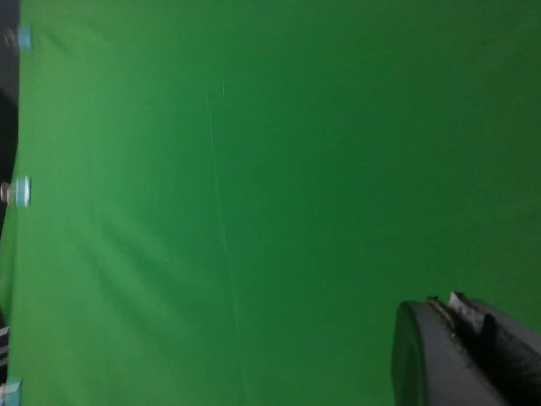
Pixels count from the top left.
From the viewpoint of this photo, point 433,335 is 10.0 cm away.
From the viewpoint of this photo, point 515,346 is 9.6 cm away.
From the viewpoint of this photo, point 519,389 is 8.9 cm away.
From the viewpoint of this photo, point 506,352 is 9.5 cm away.
